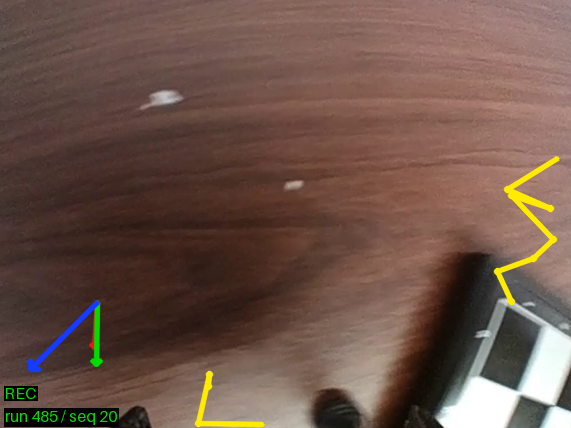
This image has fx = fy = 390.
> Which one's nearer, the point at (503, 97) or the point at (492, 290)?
Should be the point at (492, 290).
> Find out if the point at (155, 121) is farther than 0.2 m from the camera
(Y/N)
N
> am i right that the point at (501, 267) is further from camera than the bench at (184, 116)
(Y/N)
Y
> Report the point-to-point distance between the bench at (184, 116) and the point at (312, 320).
About 0.084 m, straight-line.
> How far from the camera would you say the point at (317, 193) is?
Somewhere near 0.137 m.
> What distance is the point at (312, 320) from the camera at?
Maybe 0.134 m.
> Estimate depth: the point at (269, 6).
It's roughly 0.139 m from the lens.
